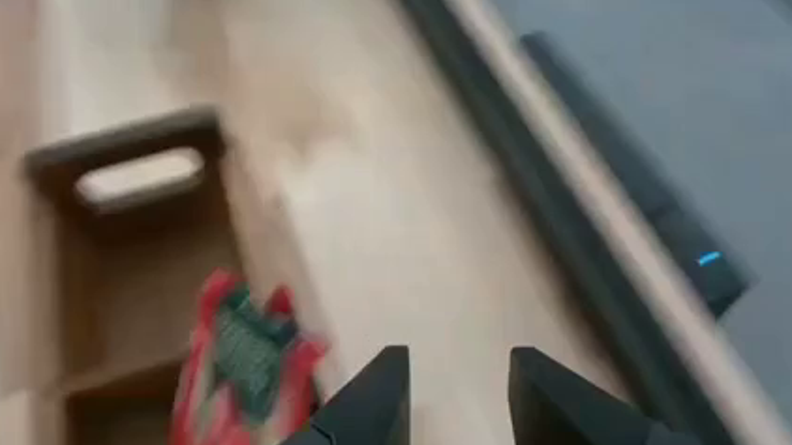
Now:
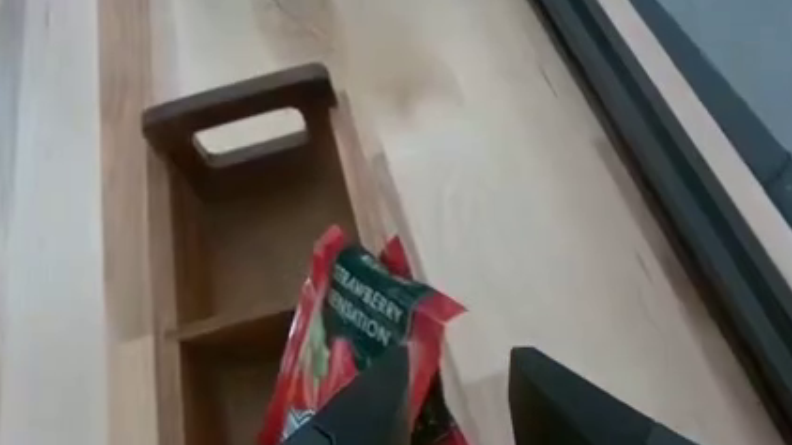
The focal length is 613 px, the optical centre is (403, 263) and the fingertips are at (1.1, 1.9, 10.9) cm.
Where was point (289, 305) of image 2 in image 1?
[179, 353]
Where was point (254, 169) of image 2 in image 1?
[143, 215]
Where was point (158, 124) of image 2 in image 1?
[44, 169]
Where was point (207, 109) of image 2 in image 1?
[95, 154]
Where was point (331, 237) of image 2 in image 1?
[221, 286]
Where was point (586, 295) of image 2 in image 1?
[478, 333]
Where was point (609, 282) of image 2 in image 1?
[500, 320]
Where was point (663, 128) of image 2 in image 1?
[556, 173]
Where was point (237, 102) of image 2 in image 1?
[127, 146]
